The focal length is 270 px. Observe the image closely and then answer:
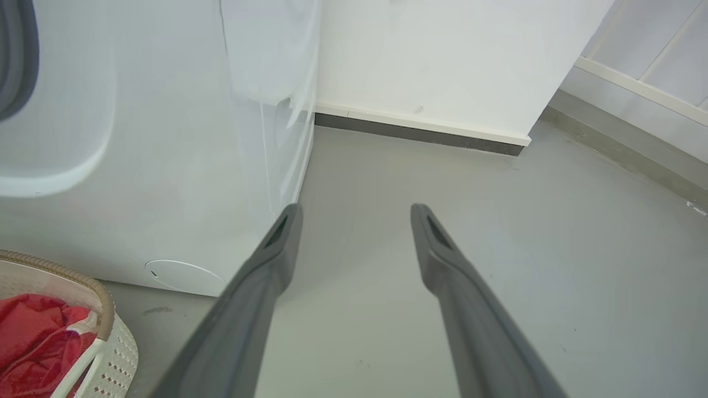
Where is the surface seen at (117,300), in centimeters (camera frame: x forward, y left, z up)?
(43.6, 39.0, -17.3)

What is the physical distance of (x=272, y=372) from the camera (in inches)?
16.16

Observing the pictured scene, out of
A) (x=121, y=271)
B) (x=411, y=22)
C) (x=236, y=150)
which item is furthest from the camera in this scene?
(x=411, y=22)

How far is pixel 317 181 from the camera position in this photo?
0.72 m

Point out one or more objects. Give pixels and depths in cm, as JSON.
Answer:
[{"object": "washing machine", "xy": [165, 165], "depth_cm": 23.6}]

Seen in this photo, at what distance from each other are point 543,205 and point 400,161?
0.43 meters

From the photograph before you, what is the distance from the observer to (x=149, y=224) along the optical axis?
30.3 centimetres

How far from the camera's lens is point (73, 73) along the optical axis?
198mm

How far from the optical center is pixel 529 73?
74.9 cm

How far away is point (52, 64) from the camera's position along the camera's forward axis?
194 millimetres

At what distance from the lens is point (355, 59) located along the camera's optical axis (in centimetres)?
75.4

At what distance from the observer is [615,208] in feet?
2.67

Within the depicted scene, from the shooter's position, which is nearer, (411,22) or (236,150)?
(236,150)

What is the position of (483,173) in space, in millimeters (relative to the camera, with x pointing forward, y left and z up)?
(839, -401, 69)

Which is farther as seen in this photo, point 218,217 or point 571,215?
point 571,215

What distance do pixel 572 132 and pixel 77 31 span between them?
1452 millimetres

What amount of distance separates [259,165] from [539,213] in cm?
77.3

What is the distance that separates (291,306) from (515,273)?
486 mm
